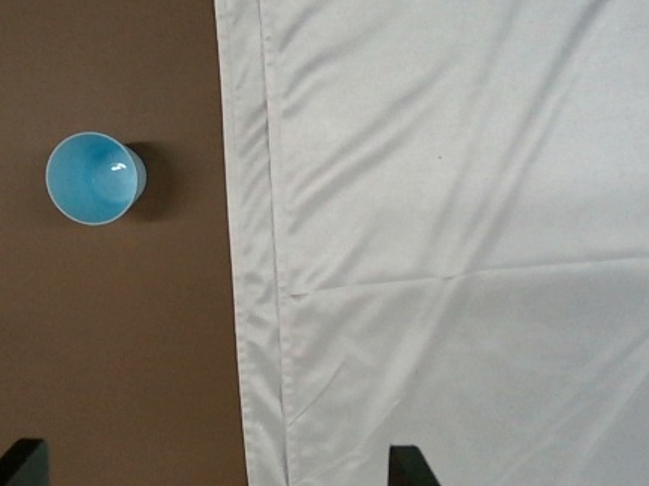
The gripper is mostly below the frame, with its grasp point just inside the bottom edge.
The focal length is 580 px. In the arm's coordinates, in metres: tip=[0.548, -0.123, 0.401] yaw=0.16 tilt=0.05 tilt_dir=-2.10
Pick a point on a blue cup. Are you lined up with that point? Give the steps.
Blue cup: at (93, 174)
Going straight down, the gripper lands at: (260, 261)
Error right in the picture ≈ -0.158 m
Error up in the picture ≈ 0.087 m
Picture right, in the arm's axes = (cos(yaw), sin(yaw)) = (cos(0.16), sin(0.16)) = (0.987, 0.159)
Picture up, in the arm's axes = (-sin(yaw), cos(yaw)) = (-0.159, 0.987)
Move = error right * picture right + error up * picture up = -0.158 * (0.987, 0.159) + 0.087 * (-0.159, 0.987) = (-0.170, 0.061) m
New position = tip + move = (0.548, -0.123) + (-0.170, 0.061) = (0.378, -0.062) m
Length of the move = sqrt((-0.170)^2 + 0.061^2) = 0.181 m
Lined up (within 0.02 m)? 0.181 >= 0.02, so no
